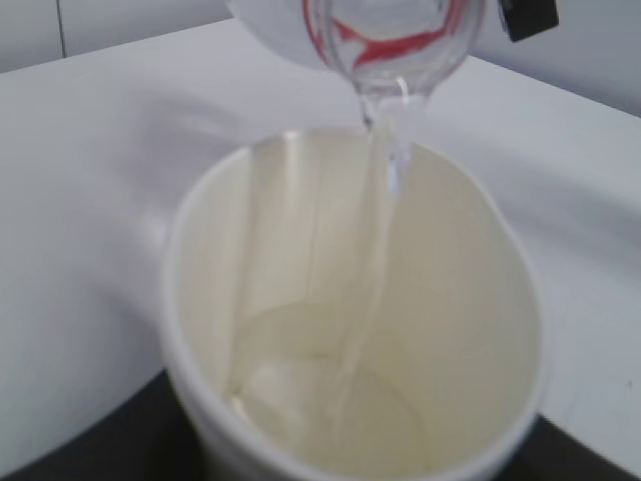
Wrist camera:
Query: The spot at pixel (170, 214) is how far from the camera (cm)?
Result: approximately 26.2 cm
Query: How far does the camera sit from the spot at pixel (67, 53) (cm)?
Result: approximately 39.6 cm
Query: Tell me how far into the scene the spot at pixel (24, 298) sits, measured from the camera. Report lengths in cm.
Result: approximately 20.1 cm
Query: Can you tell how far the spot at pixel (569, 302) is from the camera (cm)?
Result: approximately 26.9 cm
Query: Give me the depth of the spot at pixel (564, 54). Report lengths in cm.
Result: approximately 59.9 cm
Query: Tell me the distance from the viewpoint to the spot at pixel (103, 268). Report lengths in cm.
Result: approximately 22.2 cm
